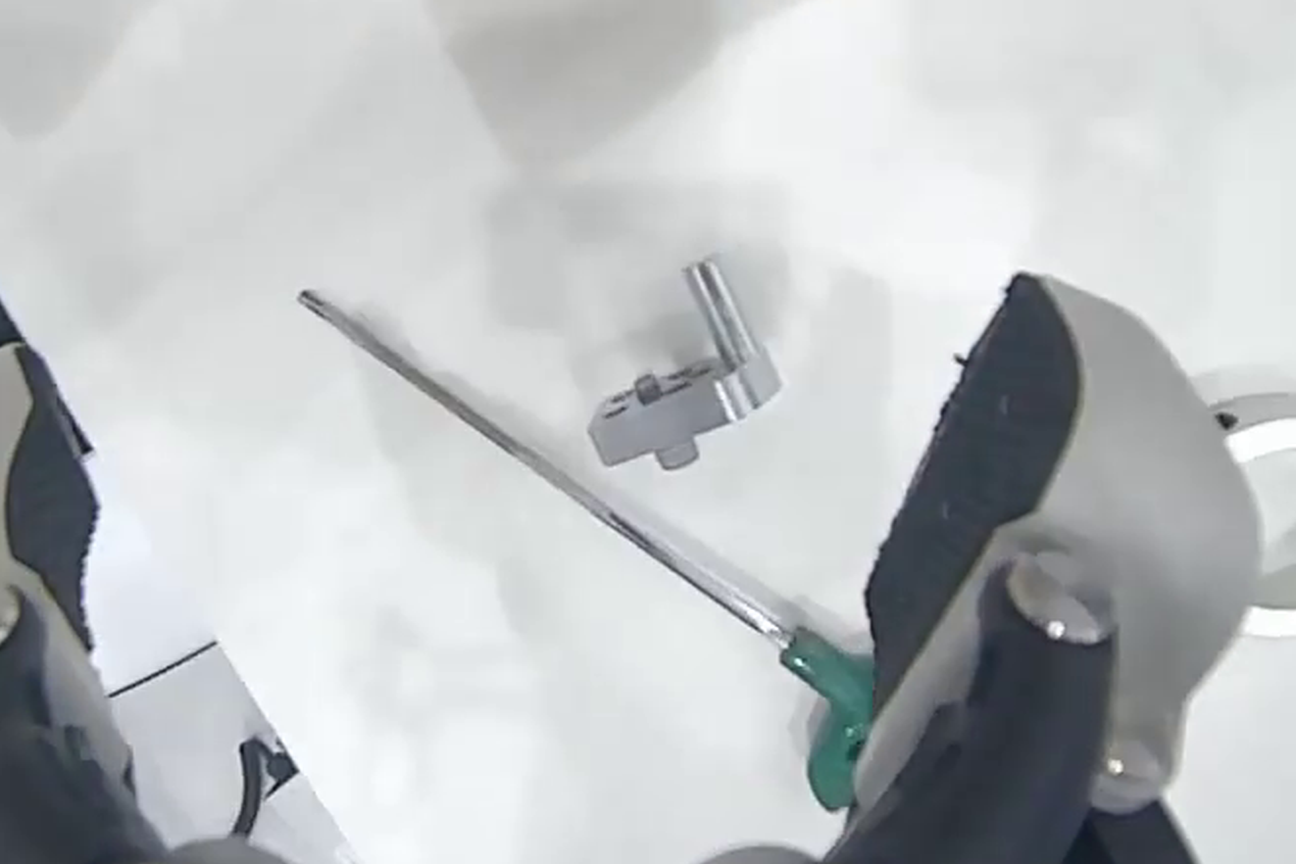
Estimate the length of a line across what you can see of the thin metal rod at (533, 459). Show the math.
True span: about 15.2 cm
Opposite edges: (300, 298), (790, 637)
Apparent span = sqrt((790 - 300)^2 + (637 - 298)^2) = 596 px
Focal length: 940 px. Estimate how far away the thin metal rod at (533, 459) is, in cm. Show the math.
Depth = focal length * true span / apparent span = 940 * 15.2 / 596 = 24.0 cm
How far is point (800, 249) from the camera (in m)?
0.214
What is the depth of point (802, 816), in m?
0.242
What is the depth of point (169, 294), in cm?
26.0
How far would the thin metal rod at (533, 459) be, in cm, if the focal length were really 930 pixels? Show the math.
Depth = focal length * true span / apparent span = 930 * 15.2 / 596 = 23.7 cm
